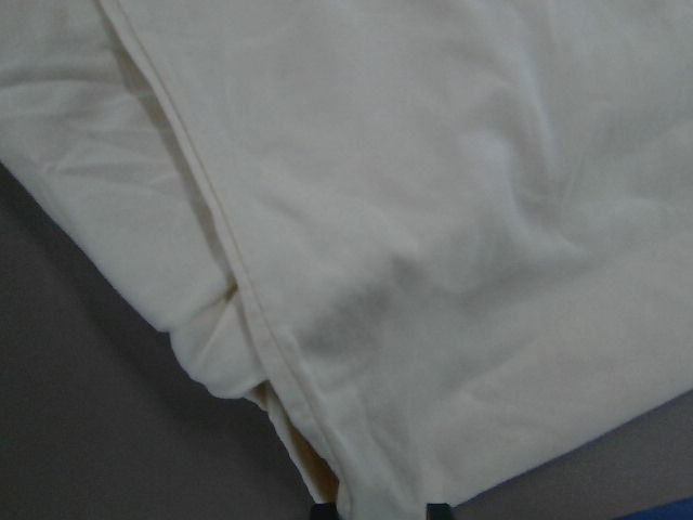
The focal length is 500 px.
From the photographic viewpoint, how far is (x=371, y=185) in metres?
0.15

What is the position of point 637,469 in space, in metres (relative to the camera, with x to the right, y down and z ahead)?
(0.107, 0.076, 0.184)

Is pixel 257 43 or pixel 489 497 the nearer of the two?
pixel 257 43

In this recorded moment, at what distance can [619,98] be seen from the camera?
17.0 cm

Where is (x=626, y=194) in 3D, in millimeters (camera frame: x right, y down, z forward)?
(99, -24, 179)

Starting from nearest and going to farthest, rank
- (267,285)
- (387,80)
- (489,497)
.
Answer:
1. (267,285)
2. (387,80)
3. (489,497)

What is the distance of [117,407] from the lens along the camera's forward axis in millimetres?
160

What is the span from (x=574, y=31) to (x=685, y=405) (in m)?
0.14

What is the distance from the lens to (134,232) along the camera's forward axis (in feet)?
0.44

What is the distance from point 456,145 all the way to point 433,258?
0.04 m

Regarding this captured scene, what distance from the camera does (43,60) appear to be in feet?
0.43

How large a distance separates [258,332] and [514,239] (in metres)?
0.09

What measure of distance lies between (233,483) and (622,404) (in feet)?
0.45

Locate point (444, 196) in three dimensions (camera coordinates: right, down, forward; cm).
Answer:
(3.0, -2.0, 15.4)

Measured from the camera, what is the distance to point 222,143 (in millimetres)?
140

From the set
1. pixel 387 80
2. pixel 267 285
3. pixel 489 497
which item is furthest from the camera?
pixel 489 497

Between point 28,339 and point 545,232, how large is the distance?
0.557ft

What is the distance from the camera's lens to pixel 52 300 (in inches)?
6.15

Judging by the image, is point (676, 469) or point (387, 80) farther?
point (676, 469)

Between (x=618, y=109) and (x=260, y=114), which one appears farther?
(x=618, y=109)

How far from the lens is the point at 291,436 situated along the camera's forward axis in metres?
0.14

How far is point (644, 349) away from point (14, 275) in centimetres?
21.3

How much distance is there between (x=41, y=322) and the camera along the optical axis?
0.16m
